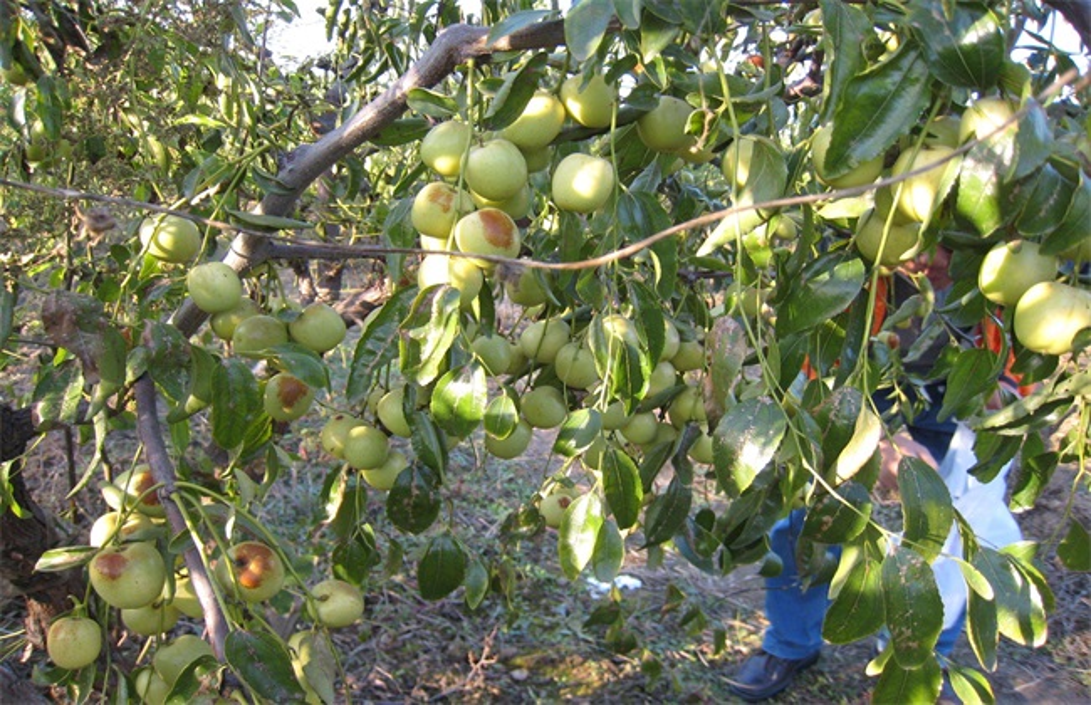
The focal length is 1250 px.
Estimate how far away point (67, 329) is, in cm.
70.1
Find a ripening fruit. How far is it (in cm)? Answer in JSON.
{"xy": [848, 177], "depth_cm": 58.8}
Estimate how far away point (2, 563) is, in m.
0.973
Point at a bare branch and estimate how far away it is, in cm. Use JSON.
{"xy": [172, 509], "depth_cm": 73.0}
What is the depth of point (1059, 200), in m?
0.559
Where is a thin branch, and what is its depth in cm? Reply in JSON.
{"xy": [370, 128], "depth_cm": 72.9}
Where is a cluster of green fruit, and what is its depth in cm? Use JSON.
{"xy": [172, 590], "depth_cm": 74.8}
